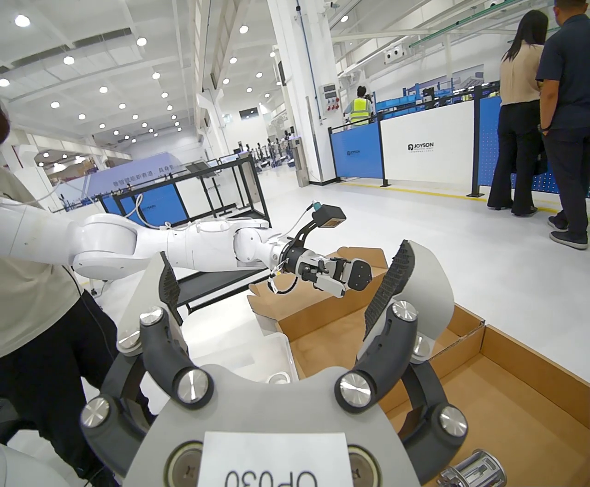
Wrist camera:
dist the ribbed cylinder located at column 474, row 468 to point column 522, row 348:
0.190 metres
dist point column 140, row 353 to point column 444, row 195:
3.638 metres
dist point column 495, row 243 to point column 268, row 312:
2.163 metres
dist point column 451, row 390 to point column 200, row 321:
0.606 metres
